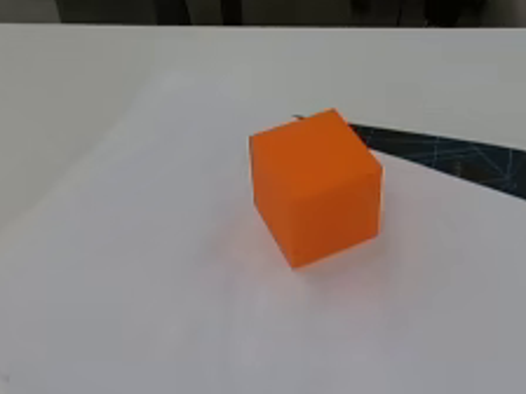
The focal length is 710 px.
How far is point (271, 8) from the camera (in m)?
2.420
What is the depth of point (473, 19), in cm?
224.1
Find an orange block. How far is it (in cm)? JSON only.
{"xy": [315, 174], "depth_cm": 33.9}
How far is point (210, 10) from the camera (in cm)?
238.2
